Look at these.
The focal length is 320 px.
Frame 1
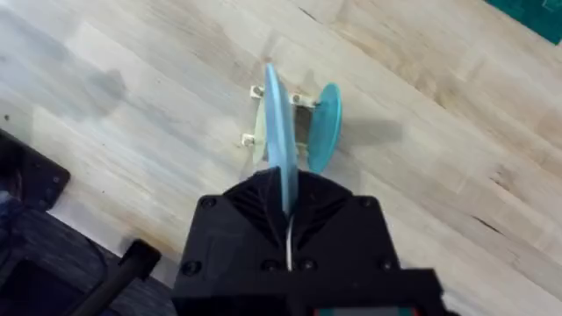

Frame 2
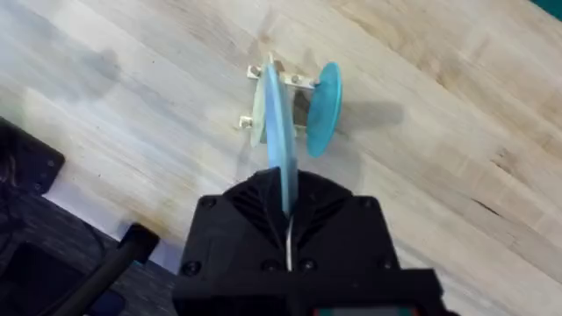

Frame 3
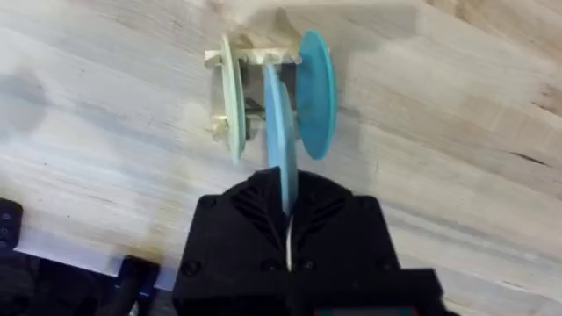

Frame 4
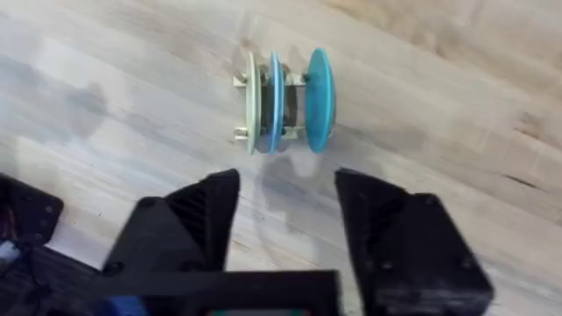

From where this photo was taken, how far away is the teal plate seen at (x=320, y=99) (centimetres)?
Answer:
33.5 cm
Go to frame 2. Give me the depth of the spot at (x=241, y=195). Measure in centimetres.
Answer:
17.0 cm
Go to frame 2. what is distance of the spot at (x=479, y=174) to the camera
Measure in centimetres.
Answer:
47.0 cm
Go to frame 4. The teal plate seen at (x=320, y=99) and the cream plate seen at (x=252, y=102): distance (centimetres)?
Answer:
7.1 cm
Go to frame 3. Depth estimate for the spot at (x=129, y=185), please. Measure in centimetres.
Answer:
38.4 cm
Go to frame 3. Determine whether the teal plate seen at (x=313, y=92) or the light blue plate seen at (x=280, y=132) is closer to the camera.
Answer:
The light blue plate
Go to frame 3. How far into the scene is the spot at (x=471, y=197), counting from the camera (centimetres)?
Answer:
41.2 cm
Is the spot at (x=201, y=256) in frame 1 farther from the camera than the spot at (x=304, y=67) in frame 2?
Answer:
No
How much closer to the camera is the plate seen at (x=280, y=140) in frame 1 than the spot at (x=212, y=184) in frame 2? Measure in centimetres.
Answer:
30.4 cm
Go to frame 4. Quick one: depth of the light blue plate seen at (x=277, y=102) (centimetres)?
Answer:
29.9 cm
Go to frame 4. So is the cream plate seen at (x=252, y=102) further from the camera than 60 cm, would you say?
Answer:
No
